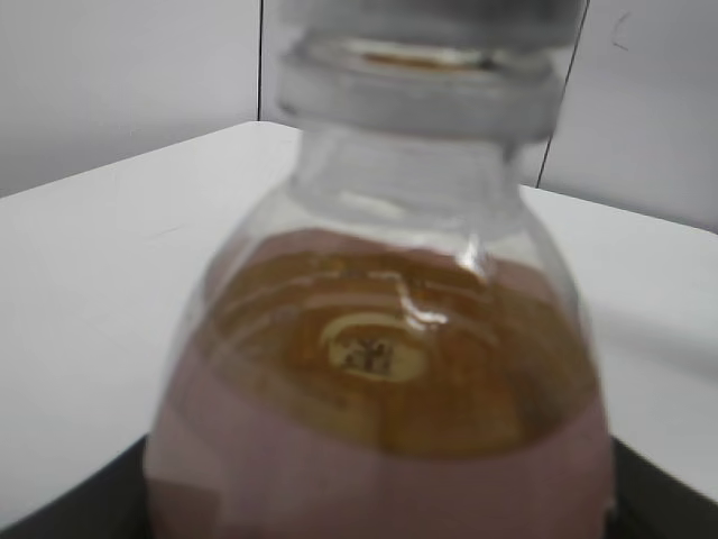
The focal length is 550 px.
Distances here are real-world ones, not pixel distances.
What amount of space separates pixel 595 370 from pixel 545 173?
34.4cm

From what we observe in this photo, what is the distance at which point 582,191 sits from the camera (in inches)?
24.73

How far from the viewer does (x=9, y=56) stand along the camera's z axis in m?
0.49

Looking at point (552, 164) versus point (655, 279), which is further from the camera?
point (552, 164)

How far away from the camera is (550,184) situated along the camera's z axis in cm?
64.1

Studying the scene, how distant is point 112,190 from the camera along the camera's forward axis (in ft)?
1.64

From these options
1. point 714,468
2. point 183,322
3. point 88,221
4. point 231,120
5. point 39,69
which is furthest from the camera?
point 231,120

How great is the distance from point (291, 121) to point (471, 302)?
44.4 cm

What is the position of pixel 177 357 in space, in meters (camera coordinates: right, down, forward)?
(-0.103, 0.061, 0.317)

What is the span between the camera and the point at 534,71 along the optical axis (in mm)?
602

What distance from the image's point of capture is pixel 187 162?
1.908 ft

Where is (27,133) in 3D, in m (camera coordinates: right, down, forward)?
(-0.313, -0.111, 0.526)

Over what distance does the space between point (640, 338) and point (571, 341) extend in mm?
54

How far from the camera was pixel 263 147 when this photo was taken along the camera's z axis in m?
0.65

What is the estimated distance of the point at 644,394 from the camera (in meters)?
0.33

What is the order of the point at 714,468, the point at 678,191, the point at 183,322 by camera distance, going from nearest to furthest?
the point at 714,468 < the point at 183,322 < the point at 678,191

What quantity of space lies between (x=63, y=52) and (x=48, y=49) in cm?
1.4

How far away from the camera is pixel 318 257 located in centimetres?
42.1

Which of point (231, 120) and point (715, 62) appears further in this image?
point (231, 120)

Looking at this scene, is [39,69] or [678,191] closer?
[39,69]

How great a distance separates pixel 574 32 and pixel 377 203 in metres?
0.28

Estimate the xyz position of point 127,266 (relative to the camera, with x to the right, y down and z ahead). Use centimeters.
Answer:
(-16.2, 1.1, 38.9)

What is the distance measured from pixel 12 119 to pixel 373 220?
0.34m
